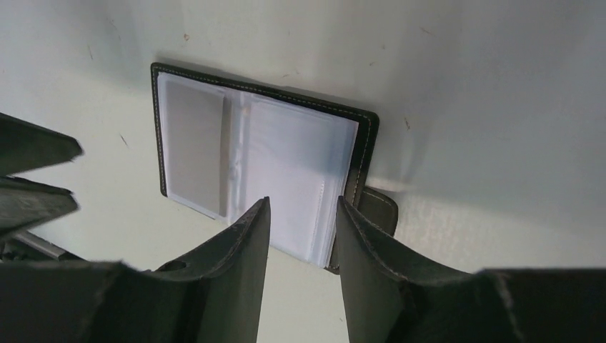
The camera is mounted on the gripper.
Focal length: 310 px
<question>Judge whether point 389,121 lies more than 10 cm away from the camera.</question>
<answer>Yes.</answer>
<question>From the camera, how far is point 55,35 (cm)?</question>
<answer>~25.1 cm.</answer>
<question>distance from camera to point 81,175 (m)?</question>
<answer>~0.307 m.</answer>
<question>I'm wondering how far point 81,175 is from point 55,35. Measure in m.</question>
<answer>~0.130 m.</answer>
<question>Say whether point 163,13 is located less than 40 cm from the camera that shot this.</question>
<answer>Yes.</answer>
